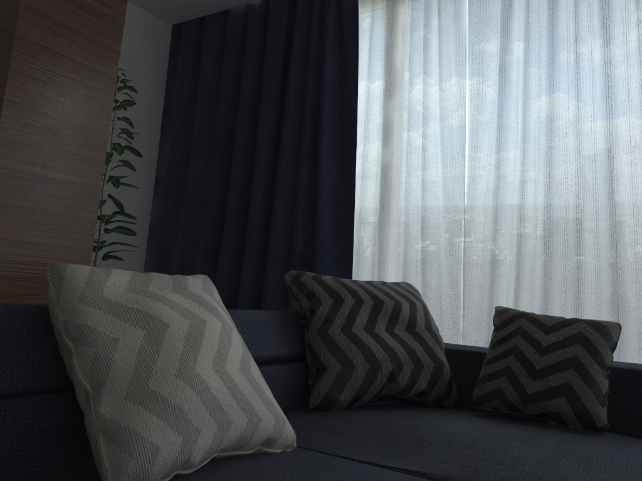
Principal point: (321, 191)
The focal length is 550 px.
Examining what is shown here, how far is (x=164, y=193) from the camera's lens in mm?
3808

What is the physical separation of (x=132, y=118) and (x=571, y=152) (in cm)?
275

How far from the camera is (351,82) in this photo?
3205 millimetres

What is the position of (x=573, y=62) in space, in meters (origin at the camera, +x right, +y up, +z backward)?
(1.20, 0.61, -2.63)

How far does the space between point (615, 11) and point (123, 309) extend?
8.35ft

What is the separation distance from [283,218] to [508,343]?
5.54 ft

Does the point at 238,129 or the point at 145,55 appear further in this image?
the point at 145,55

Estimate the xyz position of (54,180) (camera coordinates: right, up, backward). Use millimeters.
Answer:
(-1038, 41, -2159)

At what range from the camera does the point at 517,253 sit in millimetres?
2590

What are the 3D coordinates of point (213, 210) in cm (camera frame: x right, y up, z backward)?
(-69, -13, -355)

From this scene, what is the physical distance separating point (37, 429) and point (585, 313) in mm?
2167

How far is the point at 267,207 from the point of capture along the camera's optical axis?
3378mm

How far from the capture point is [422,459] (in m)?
1.27

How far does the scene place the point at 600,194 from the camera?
249cm

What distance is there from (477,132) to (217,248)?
1753mm

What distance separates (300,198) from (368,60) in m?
0.90

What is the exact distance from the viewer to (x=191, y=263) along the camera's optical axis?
360 cm

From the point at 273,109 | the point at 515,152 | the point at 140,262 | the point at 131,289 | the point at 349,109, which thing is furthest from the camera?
the point at 140,262

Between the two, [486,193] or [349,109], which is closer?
[486,193]

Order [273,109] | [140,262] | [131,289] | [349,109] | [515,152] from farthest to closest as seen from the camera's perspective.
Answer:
[140,262], [273,109], [349,109], [515,152], [131,289]

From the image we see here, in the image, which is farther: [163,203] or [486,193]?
[163,203]

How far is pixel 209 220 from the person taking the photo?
3539 millimetres

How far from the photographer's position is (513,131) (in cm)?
275
